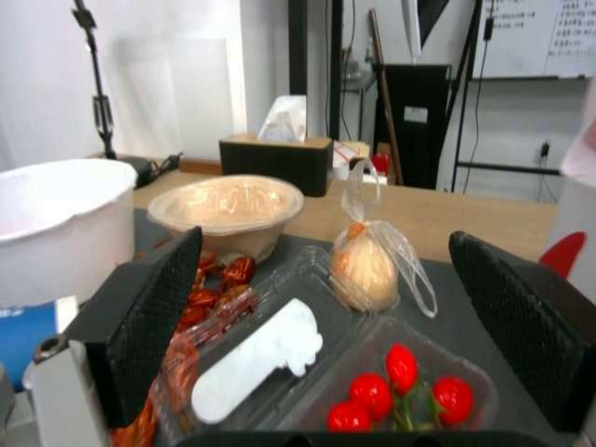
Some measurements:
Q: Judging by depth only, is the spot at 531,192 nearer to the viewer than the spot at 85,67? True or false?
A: false
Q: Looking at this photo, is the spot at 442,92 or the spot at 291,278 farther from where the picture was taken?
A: the spot at 442,92
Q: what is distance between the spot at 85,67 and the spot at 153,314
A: around 96.3 centimetres
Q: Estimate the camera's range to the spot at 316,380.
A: around 26.7 centimetres
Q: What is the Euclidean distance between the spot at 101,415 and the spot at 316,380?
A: around 22.0 centimetres
